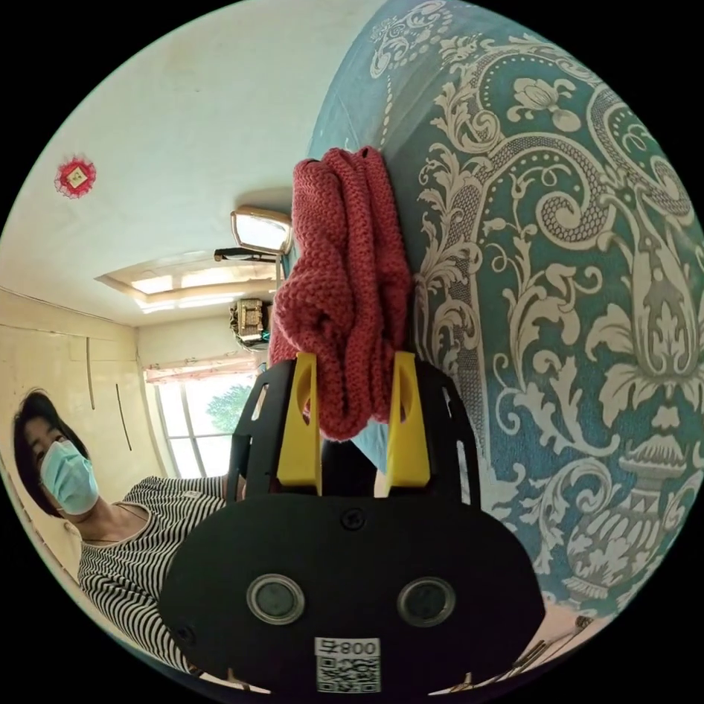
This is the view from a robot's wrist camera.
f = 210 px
[request] How long would a straight line from pixel (219, 464) to pixel (283, 266) be?
A. 11.9 ft
B. 22.7 ft
[reply] A
[request] Of pixel (283, 266) and pixel (219, 464), which is a longer way from the camera?
A. pixel (283, 266)
B. pixel (219, 464)
[reply] B
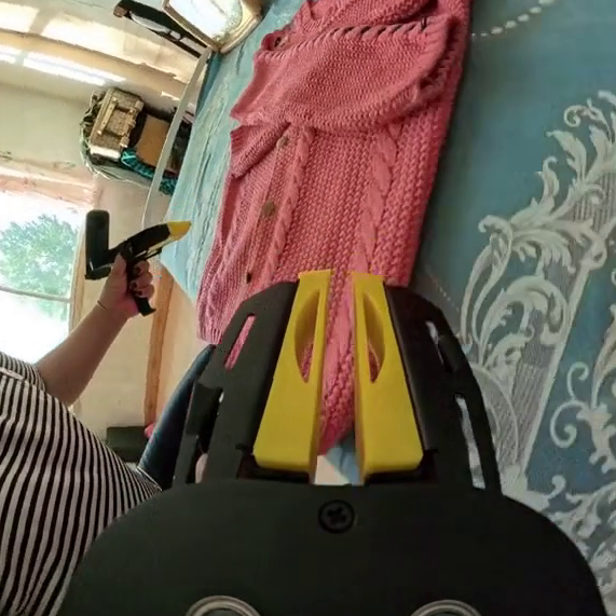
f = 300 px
[request] How long would a straight line from pixel (73, 189) to pixel (572, 254) be?
A. 5.2 ft
B. 10.7 ft
[reply] B
[request] Of pixel (572, 254) and pixel (147, 64), which is a longer way from the camera?
A. pixel (572, 254)
B. pixel (147, 64)
[reply] B
